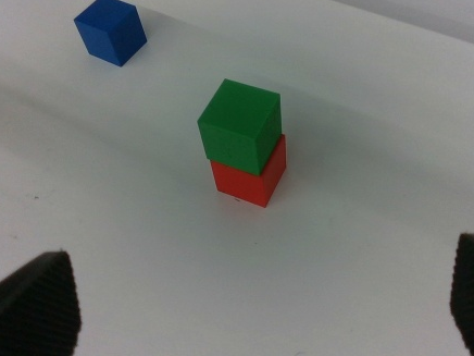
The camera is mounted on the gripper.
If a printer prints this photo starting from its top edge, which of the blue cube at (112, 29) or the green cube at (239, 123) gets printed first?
The blue cube.
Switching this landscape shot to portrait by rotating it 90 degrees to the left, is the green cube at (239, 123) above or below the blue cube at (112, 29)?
Above.
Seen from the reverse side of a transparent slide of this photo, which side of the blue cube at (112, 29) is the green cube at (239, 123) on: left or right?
Left.
